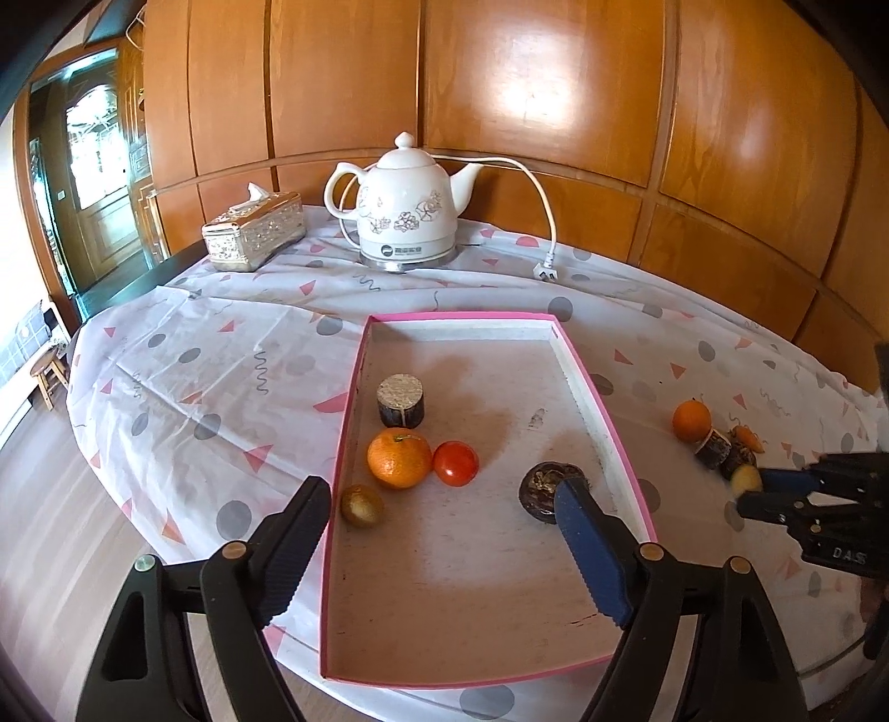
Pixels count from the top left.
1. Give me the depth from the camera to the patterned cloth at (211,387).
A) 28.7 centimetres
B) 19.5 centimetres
A) 28.7 centimetres
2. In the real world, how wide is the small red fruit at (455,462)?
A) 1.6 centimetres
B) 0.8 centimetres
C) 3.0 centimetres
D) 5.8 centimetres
C) 3.0 centimetres
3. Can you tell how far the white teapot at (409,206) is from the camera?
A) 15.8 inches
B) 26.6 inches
A) 15.8 inches
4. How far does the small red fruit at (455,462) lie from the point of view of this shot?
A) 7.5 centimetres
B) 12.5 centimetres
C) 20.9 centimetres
C) 20.9 centimetres
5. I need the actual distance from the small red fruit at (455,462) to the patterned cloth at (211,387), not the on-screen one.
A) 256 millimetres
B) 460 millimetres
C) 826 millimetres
A) 256 millimetres
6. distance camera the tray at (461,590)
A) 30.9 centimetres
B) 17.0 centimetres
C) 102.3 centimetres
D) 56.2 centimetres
B) 17.0 centimetres
